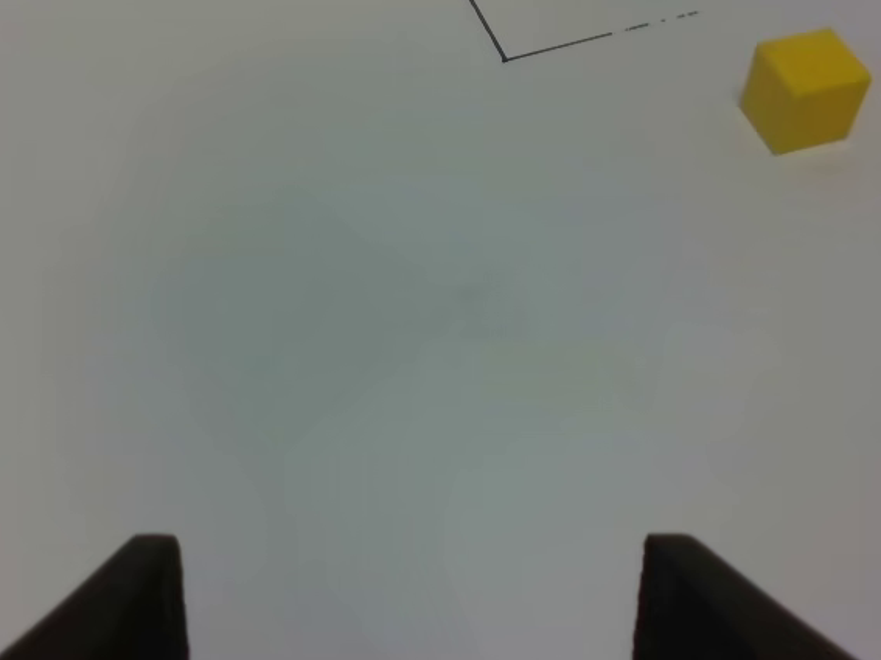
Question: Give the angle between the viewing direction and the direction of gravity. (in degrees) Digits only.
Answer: 35

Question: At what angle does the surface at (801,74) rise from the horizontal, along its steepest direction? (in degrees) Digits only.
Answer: 4

